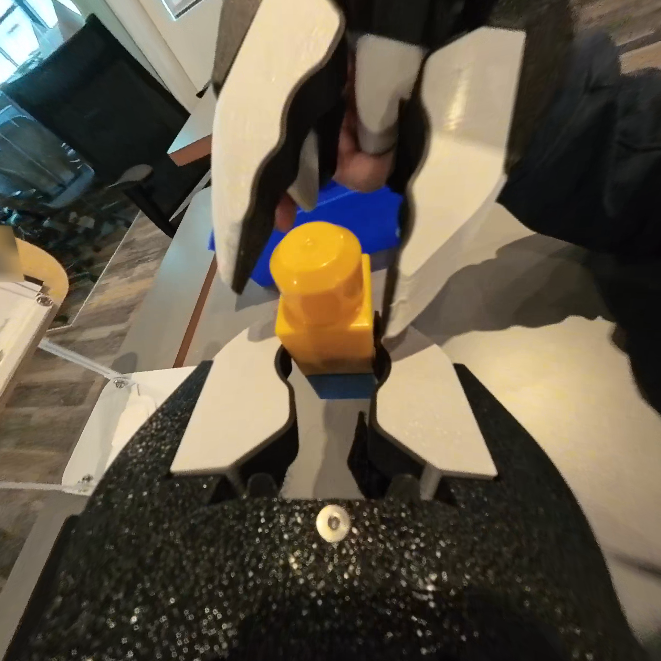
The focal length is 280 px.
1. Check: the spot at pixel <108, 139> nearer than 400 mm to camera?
no
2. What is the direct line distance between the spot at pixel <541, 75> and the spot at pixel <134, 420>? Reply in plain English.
Around 491 mm, point to point.
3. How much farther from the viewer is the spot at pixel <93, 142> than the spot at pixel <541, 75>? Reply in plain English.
The spot at pixel <93, 142> is farther by 933 mm.
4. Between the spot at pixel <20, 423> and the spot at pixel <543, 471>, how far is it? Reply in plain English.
About 2680 mm apart.
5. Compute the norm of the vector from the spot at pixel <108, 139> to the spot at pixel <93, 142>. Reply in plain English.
The distance is about 50 mm.
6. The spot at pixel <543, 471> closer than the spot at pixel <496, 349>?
yes
